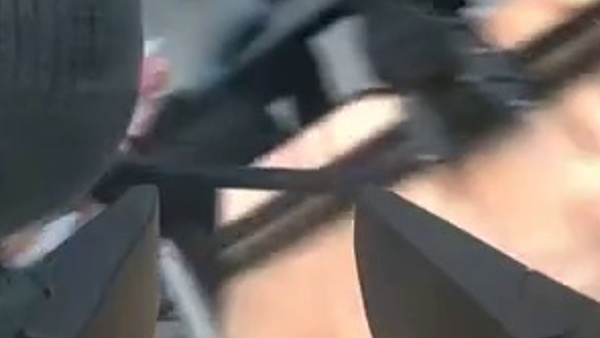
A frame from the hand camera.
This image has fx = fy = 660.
nearer item, the spot at pixel (216, 15) vs the spot at pixel (584, 227)	spot at pixel (584, 227)
proximity winner the spot at pixel (173, 170) vs the spot at pixel (462, 308)	spot at pixel (462, 308)
distance between the spot at pixel (173, 170) and the spot at pixel (212, 98) (centimeters)	38.6
more distant of the spot at pixel (517, 308) / the spot at pixel (586, 133)	spot at pixel (586, 133)
est. distance the spot at pixel (586, 133) to the spot at pixel (584, 227) (centimeters)	10.6
depth at the spot at pixel (212, 98) (centimeters)	110.6
